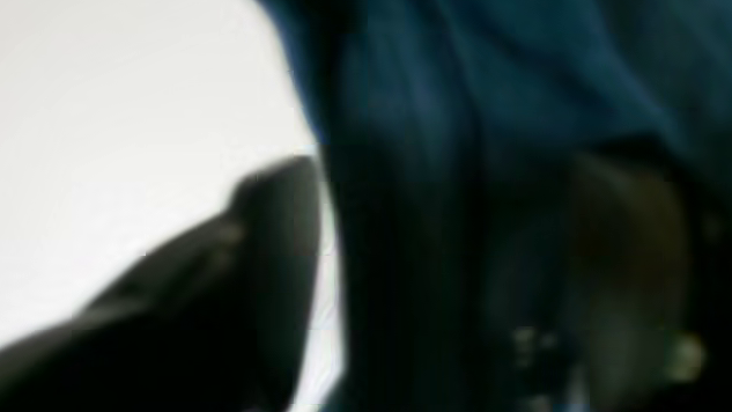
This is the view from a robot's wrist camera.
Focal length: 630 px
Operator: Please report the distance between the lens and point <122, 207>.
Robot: 13.9 centimeters
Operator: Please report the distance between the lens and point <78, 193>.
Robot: 14.2 centimeters
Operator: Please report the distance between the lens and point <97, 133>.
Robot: 14.0 centimeters
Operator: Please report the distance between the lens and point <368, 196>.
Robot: 10.8 centimeters
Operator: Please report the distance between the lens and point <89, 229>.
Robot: 14.1 centimeters
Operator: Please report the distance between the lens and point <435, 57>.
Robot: 10.5 centimeters
